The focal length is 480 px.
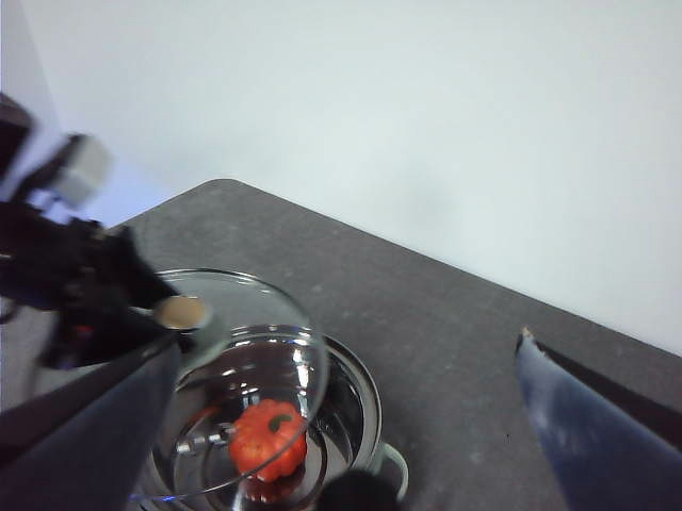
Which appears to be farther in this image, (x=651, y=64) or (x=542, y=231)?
(x=542, y=231)

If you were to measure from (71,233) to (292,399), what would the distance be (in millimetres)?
301

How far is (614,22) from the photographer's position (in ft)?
1.91

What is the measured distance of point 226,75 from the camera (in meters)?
0.97

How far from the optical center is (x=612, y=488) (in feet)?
0.30

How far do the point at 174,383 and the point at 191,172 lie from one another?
116.7 cm

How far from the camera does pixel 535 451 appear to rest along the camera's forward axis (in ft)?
1.97

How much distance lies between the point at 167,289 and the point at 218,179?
0.81m

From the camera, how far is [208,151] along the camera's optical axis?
113.1 centimetres

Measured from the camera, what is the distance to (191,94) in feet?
3.47

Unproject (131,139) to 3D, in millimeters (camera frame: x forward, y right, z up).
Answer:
(1270, -573, 301)

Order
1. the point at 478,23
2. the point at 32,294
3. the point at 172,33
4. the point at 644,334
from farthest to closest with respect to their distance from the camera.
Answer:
the point at 172,33
the point at 644,334
the point at 478,23
the point at 32,294

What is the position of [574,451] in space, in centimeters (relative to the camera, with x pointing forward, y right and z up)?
(10.3, 4.8, -4.2)

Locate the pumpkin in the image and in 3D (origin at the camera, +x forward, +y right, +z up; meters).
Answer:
(269, 438), at (0.487, -0.081, -0.186)

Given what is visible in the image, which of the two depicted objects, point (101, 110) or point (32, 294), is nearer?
point (32, 294)

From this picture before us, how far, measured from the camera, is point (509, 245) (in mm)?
818

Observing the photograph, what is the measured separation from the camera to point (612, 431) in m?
0.09

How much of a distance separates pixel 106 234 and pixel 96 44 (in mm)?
1008
